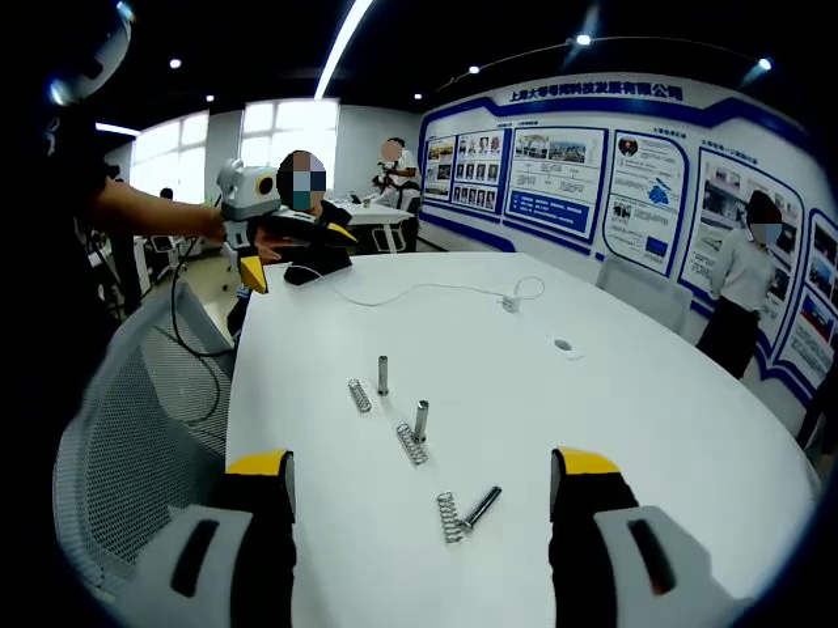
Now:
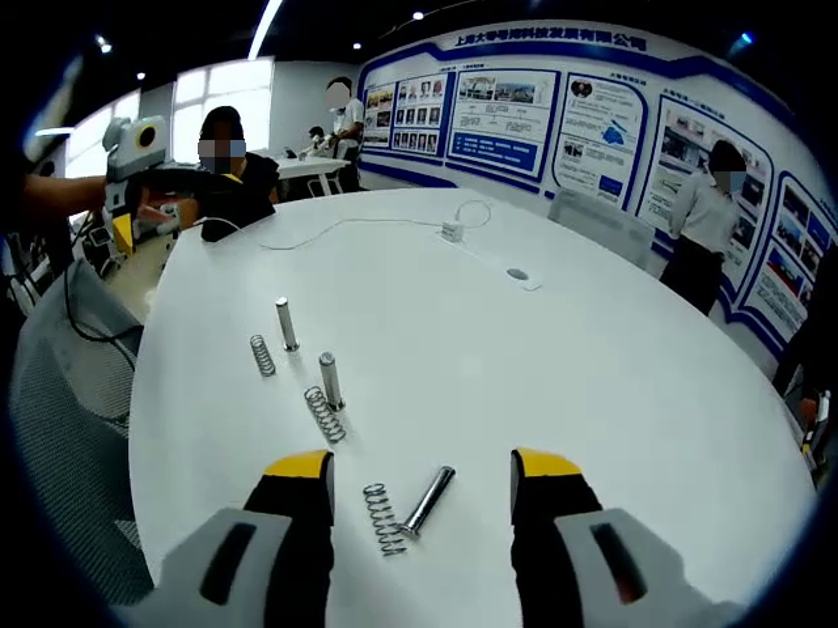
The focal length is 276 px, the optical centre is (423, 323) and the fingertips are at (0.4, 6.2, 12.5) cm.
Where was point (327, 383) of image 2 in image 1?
[419, 423]
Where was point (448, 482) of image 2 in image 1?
[496, 496]
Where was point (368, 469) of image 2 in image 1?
[442, 483]
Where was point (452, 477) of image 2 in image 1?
[499, 493]
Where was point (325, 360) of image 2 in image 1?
[421, 406]
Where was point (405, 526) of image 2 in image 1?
[464, 521]
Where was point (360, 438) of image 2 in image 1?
[437, 462]
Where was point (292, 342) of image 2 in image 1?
[384, 388]
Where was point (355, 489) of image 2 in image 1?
[432, 497]
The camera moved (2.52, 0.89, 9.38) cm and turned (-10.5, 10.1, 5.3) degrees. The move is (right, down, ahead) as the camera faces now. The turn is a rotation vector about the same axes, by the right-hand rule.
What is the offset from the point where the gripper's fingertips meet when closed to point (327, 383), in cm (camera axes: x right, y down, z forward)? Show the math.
Same point in image 1: (419, 423)
Lens distortion: too large to triangulate
Depth ≈ 19.6 cm
Right of the camera ≈ -7.2 cm
Down from the camera ≈ 4.5 cm
Offset = (right, down, depth) - fingertips = (-7.2, 4.5, 19.6) - (0.4, 6.2, 12.5) = (-7.6, -1.7, 7.1) cm
Between the fingers? no
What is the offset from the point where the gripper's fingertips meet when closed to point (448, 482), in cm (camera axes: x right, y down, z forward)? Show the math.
Same point in image 1: (496, 496)
Lens distortion: too large to triangulate
Depth ≈ 16.9 cm
Right of the camera ≈ 1.7 cm
Down from the camera ≈ 11.0 cm
Offset = (right, down, depth) - fingertips = (1.7, 11.0, 16.9) - (0.4, 6.2, 12.5) = (1.3, 4.8, 4.4) cm
Between the fingers? no
